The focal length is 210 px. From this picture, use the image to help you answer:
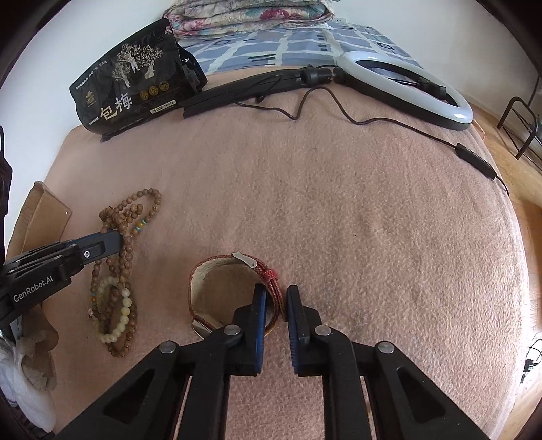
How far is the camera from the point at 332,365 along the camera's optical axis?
0.059 m

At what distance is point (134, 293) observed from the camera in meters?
0.139

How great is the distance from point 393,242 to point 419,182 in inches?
2.85

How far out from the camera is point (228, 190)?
16.8 centimetres

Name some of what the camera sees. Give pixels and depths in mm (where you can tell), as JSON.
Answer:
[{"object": "red-brown strap watch", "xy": [234, 291], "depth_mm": 132}, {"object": "ring light", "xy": [407, 88]}, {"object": "cardboard box", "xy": [37, 217]}]

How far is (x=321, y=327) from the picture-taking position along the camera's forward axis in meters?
0.081

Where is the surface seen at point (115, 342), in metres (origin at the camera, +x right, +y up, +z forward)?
(-0.134, -0.091, 0.121)

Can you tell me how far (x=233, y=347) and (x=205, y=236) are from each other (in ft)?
0.321

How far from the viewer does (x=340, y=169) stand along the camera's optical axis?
0.539 feet

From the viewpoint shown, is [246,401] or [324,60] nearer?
[246,401]

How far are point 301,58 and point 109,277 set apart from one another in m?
0.493

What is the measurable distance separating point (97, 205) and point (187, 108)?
17.0cm

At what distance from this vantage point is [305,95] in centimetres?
21.6

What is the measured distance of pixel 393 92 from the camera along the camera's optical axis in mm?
182

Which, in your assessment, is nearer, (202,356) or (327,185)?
(202,356)

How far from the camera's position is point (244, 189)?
0.546ft

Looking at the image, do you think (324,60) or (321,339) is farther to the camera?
(324,60)

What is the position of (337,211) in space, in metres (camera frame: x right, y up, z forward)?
(0.048, 0.018, 0.149)
